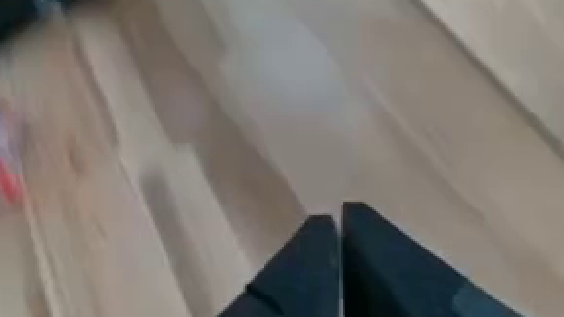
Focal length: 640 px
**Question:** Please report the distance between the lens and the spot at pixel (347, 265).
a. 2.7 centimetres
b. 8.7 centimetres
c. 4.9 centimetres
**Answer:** b

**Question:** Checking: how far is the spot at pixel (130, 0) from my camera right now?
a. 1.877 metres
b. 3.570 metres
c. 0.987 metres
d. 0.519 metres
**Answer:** d

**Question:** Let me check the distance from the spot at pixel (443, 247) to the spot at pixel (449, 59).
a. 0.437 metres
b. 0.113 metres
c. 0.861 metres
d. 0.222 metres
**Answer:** b

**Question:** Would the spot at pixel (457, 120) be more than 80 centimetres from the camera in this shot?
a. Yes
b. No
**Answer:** b

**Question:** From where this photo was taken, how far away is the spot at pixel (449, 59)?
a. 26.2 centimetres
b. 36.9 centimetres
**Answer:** b

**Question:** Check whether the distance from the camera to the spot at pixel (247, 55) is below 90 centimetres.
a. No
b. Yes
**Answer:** b

